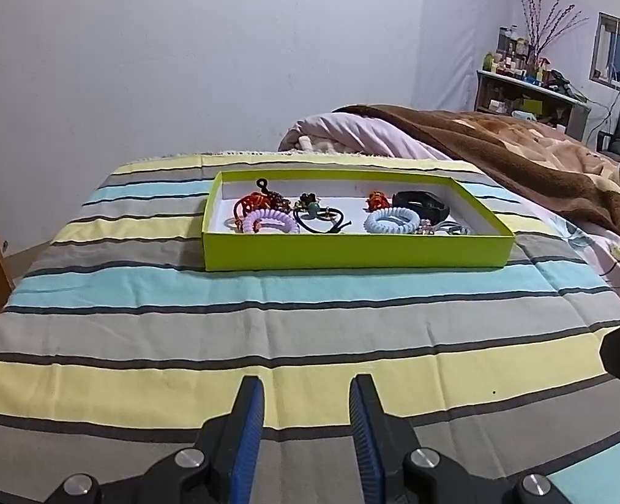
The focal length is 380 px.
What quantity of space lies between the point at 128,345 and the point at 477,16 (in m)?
2.646

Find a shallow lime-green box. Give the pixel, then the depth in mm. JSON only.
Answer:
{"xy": [359, 252], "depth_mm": 301}

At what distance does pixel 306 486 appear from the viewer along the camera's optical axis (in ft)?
0.493

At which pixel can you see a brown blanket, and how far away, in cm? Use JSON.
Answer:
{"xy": [617, 187], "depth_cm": 64.5}

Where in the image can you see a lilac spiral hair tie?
[270,215]

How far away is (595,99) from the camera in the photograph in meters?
1.884

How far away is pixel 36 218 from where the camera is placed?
109.9 centimetres

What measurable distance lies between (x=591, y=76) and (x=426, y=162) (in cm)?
244.1

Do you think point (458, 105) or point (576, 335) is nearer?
point (576, 335)

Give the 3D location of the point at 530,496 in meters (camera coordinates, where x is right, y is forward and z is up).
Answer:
(0.047, 0.056, -0.050)

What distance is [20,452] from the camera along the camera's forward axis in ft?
0.451

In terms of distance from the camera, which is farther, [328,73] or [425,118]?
[328,73]

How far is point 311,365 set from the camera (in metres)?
0.219

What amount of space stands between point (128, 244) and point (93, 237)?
4.8 cm

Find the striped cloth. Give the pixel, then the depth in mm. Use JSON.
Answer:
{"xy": [248, 345], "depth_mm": 230}

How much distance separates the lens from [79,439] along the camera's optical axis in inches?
6.09

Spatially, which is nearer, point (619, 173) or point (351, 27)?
point (619, 173)

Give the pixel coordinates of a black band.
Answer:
(421, 201)

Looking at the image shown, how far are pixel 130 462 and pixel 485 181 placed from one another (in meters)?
0.578

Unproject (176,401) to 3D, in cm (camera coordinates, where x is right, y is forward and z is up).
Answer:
(-7.4, 18.7, -8.1)

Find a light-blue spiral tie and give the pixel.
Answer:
(391,221)

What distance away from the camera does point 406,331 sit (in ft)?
0.817

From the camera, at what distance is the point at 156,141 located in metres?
1.275
